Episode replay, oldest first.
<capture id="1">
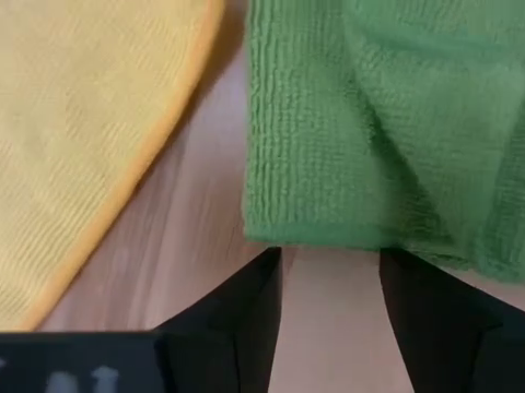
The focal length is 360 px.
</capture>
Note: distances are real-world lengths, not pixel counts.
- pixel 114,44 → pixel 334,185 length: 80 millimeters.
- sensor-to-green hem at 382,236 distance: 100 millimeters.
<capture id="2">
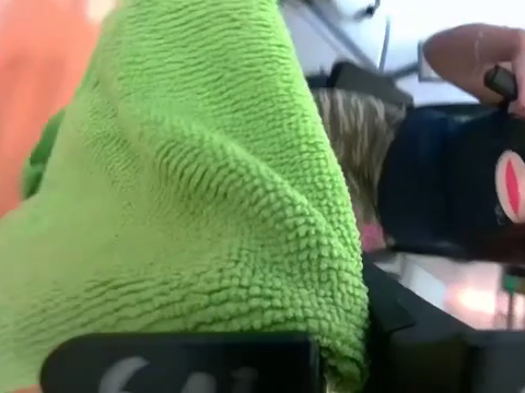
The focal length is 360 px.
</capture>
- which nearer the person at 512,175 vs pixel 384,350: Pixel 384,350.
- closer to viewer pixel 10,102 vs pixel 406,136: Pixel 10,102.
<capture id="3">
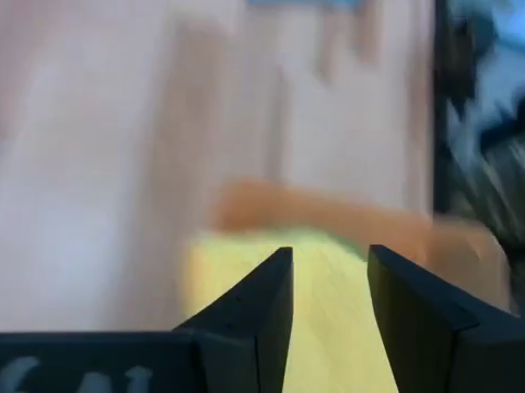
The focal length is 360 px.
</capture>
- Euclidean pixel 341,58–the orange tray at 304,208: 140 millimeters.
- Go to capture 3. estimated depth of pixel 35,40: 266 millimeters.
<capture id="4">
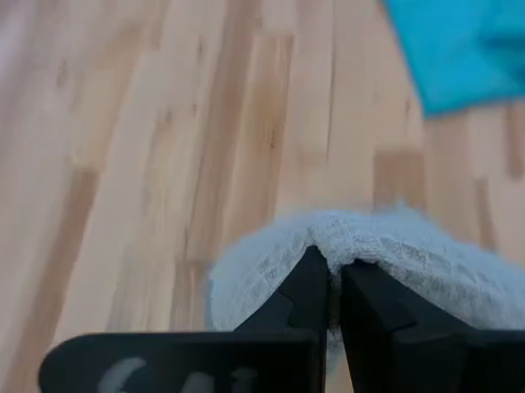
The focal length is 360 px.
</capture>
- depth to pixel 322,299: 70 millimeters.
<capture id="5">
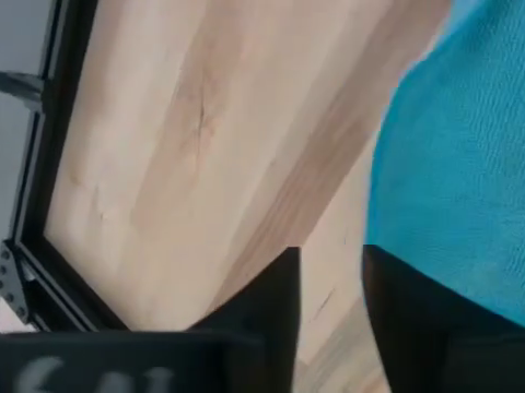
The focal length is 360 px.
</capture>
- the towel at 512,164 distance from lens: 145 millimeters.
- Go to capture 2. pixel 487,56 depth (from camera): 435 millimeters.
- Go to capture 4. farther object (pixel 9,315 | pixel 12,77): Pixel 12,77.
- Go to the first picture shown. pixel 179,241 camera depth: 124 millimeters.
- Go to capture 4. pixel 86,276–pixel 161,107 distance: 180 millimeters.
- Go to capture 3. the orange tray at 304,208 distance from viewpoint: 268 millimeters.
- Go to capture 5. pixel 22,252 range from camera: 352 millimeters.
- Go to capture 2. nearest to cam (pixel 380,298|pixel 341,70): Pixel 380,298.
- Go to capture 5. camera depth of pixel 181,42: 235 millimeters.
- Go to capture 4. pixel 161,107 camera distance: 381 millimeters.
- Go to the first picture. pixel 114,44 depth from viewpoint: 114 millimeters.
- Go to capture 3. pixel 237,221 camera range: 258 millimeters.
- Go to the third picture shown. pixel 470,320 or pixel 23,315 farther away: Pixel 23,315.
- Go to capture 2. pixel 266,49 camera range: 98 millimeters.
